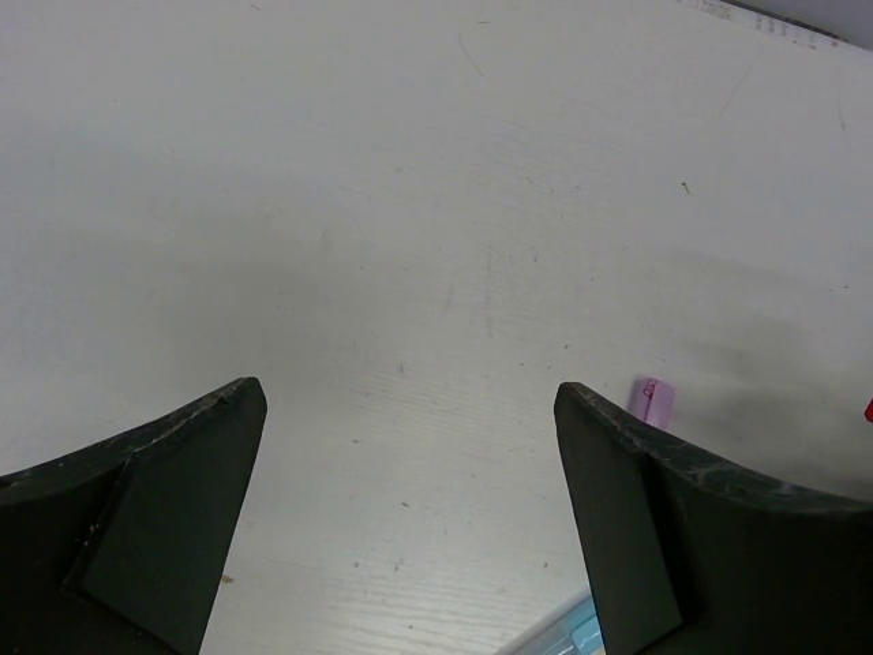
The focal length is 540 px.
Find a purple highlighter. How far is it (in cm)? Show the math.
Location: (652, 396)
Endpoints: (630, 396), (671, 407)
Size in pixels = √((671 − 630)² + (407 − 396)²) = 42 px
True size ≈ 3.0 cm
Depth = focal length × true size / size in pixels = 540 × 3.0 / 42 = 38.6 cm
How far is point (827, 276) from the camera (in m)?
0.411
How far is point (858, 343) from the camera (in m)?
0.403
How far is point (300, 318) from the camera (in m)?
0.329
